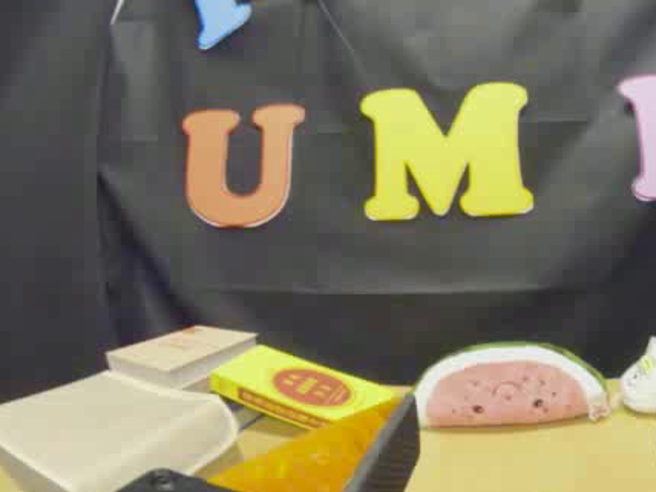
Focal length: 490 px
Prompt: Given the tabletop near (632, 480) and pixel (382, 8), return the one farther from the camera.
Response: The more distant is pixel (382, 8).

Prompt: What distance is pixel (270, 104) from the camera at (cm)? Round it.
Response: 118 cm from the camera.

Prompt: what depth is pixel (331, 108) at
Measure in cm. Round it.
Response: Estimated at 112 cm.

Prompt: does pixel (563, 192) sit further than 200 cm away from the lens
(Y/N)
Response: N.

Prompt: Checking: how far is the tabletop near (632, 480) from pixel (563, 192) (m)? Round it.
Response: Looks like 0.67 m.

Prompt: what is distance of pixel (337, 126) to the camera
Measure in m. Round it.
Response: Around 1.11 m.

